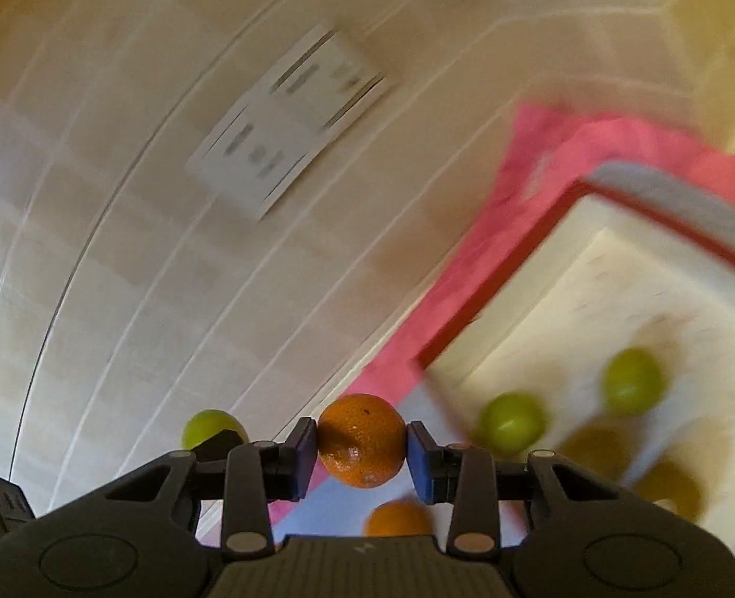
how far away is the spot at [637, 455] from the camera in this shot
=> 20.2 centimeters
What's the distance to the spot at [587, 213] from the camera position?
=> 30.4 centimeters
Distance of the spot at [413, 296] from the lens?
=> 42.4 centimeters
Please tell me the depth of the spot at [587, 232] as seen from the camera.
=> 31.4 centimeters
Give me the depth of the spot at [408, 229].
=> 38.8 centimeters
